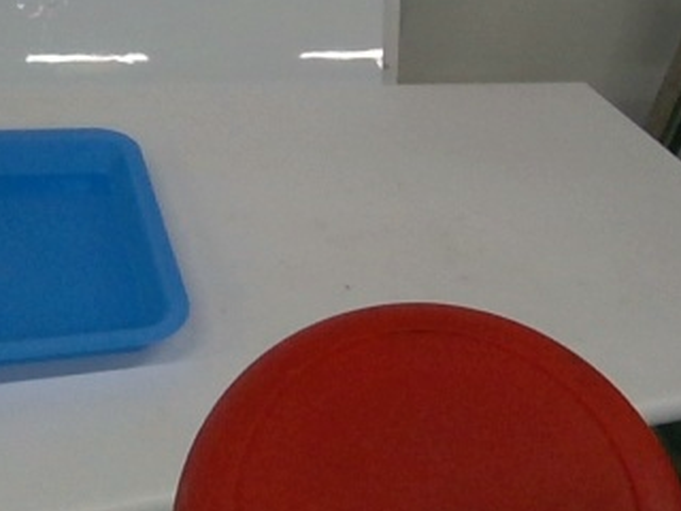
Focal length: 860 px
[request] Guess how far the point at (639, 162) is from the lens. Report lengths in cm. Roughly is fine. Say it as you would aloud.
[reply] Ninety-two centimetres.
[request] Compared with the point at (81, 282), is the point at (350, 499) farther from the camera? Write 1 for yes and 0 for no.
[reply] 0
[request] Estimate how far from the lens the point at (626, 128) is. Report lengths in cm. Roughly is fine. Say it as you would aloud.
[reply] Ninety-seven centimetres.
[request] Calculate the distance from the point at (81, 282) to the point at (626, 128). Report lengths in cm. Roughly is fine. Say it as you would aloud.
[reply] Sixty-five centimetres.
[request] What's the range from the camera to the point at (492, 467)? Report lengths in cm. Roughly is fine. Say it as you would aloud.
[reply] Seven centimetres.
[request] Tell me the distance from the viewpoint to the point at (650, 367). Report lengths in cm. Roughly is fine. Say it as you would aloud.
[reply] Sixty-six centimetres.
